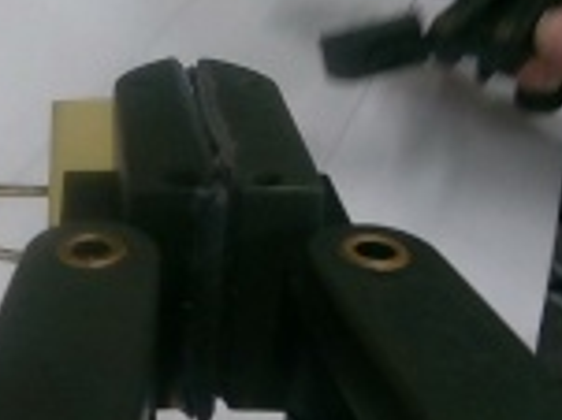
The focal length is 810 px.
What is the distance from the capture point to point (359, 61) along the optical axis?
0.327 m

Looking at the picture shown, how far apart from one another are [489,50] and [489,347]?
0.265 metres

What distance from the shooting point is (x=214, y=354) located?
0.096 metres

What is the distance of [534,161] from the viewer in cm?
42.6

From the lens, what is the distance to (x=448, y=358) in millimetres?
70

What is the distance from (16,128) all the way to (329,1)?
212 mm

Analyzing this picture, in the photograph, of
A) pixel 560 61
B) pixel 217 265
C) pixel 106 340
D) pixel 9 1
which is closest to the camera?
pixel 106 340

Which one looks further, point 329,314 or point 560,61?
point 560,61

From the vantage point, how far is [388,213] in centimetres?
34.9

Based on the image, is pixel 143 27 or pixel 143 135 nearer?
pixel 143 135

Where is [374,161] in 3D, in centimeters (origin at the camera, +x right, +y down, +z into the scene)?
(3.9, -2.1, 36.7)

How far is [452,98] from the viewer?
429 mm

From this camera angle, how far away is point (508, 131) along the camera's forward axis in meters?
0.432

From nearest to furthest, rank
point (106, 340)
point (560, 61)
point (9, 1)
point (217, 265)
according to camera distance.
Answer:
1. point (106, 340)
2. point (217, 265)
3. point (9, 1)
4. point (560, 61)

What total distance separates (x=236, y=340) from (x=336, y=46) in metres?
0.243

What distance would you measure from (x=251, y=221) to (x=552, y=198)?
34.6 cm

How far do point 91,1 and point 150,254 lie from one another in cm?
28.8

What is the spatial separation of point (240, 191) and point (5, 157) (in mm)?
201

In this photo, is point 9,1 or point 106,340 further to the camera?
point 9,1

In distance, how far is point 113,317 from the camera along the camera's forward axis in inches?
2.78

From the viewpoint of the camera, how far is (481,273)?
0.353 meters

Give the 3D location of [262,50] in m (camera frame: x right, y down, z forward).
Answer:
(-0.010, -0.075, 0.381)

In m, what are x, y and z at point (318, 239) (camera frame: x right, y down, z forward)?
(0.003, 0.003, 0.086)
